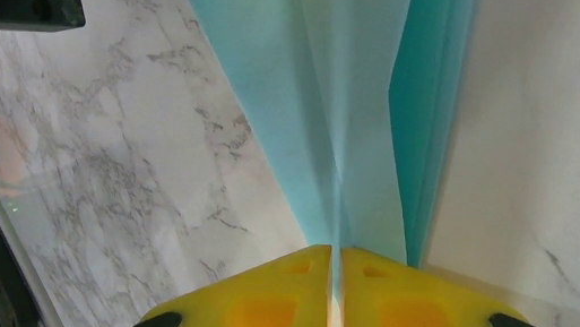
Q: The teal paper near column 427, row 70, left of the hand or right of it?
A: right
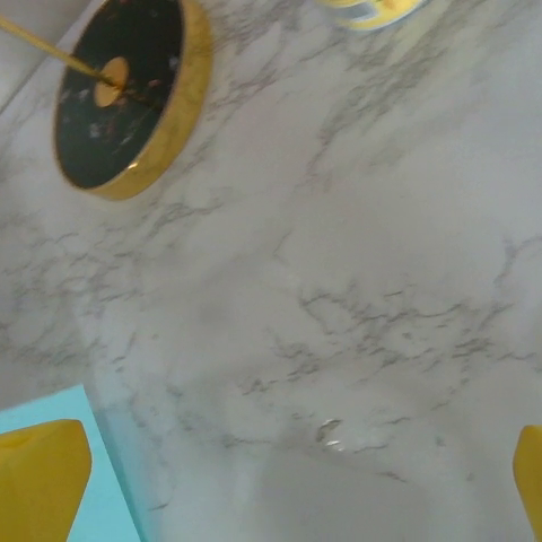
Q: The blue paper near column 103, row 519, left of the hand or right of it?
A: left
